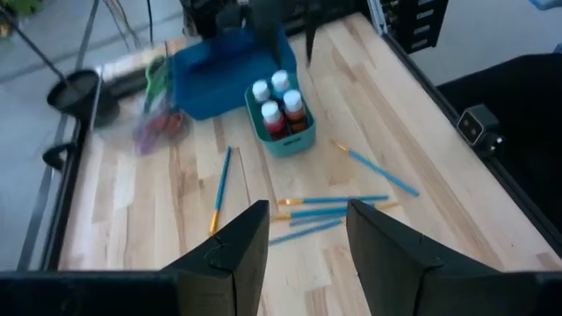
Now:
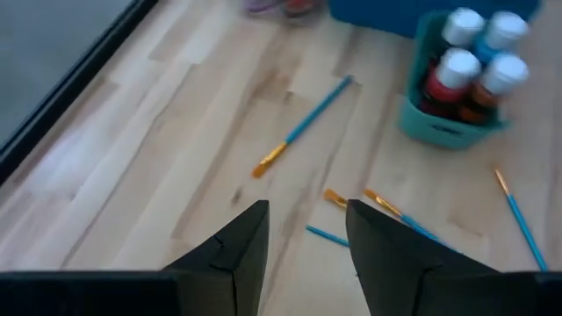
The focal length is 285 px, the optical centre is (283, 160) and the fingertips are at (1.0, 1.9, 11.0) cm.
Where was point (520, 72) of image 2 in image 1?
[298, 96]
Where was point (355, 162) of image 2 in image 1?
[262, 192]
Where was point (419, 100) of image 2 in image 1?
[269, 136]
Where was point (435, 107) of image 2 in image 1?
[278, 135]
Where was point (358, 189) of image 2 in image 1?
[274, 205]
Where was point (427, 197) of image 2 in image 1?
[311, 181]
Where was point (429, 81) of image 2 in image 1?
[265, 125]
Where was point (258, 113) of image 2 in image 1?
[189, 204]
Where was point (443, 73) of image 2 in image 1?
[265, 118]
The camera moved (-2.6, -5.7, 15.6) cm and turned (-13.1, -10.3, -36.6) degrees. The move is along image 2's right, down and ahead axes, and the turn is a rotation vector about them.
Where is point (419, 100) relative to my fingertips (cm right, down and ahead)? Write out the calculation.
Match in image 1: (269, 136)
Lens distortion: small
Corrected for the turn = (269, 136) rotated by (13.1, 10.3, 36.6) degrees = (357, 84)
Shift in x = 357 - 419 = -62 px
Pixels from centre = 357 - 283 = 74 px
Depth = (focal length * move right - pixels from centre * move ahead) / shift = (285 * (-2.6) - 74 * 15.6) / (-62) = (-741 - 1154.4) / (-62) = -1895.4 / (-62) = 30.6 cm
Right of the camera = (x - centre x) * depth / focal length = (419 - 283) * 30.6 / 285 = 14.6 cm
Down from the camera = (y - centre y) * depth / focal length = (100 - 160) * 30.6 / 285 = -6.4 cm
From the fingertips = (right, down, depth) - fingertips = (14.6, -6.4, 30.6) - (1.0, 1.9, 11.0) = (13.6, -8.3, 19.6) cm
Between the fingers? no
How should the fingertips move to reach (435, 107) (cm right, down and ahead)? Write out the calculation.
Match in image 1: (278, 135)
Lens distortion: small
Corrected for the turn = (278, 135) rotated by (13.1, 10.3, 36.6) degrees = (365, 89)
Shift in x = 365 - 435 = -70 px
Pixels from centre = 365 - 283 = 82 px
Depth = (focal length * move right - pixels from centre * move ahead) / shift = (285 * (-2.6) - 82 * 15.6) / (-70) = (-741 - 1279.2) / (-70) = -2020.2 / (-70) = 28.9 cm
Right of the camera = (x - centre x) * depth / focal length = (435 - 283) * 28.9 / 285 = 15.4 cm
Down from the camera = (y - centre y) * depth / focal length = (107 - 160) * 28.9 / 285 = -5.4 cm
From the fingertips = (right, down, depth) - fingertips = (15.4, -5.4, 28.9) - (1.0, 1.9, 11.0) = (14.4, -7.3, 17.9) cm
Between the fingers? no
